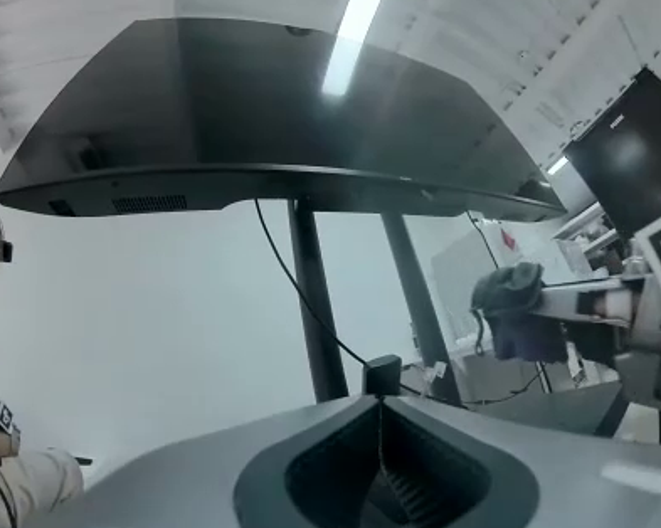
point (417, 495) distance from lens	7 cm
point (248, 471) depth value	5 cm
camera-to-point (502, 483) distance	4 cm
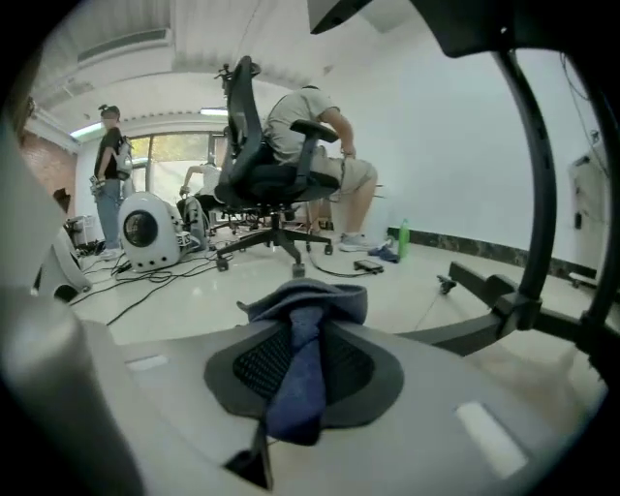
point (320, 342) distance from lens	10 cm
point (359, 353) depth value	6 cm
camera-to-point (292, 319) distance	10 cm
